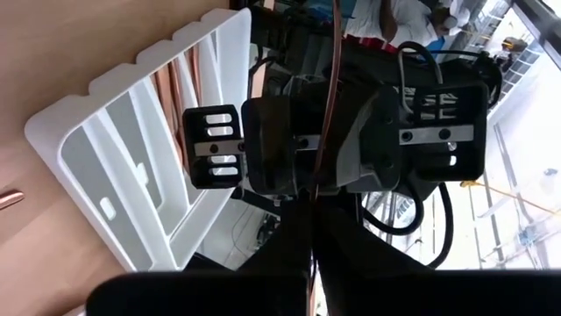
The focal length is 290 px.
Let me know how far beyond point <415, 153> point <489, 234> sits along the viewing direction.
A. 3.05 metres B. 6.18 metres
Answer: A
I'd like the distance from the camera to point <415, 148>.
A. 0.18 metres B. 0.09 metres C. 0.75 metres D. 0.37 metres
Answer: A
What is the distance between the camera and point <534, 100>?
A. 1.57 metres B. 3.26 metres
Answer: B
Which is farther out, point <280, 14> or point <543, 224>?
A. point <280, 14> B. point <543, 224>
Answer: B
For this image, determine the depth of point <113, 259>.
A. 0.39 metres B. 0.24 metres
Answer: A
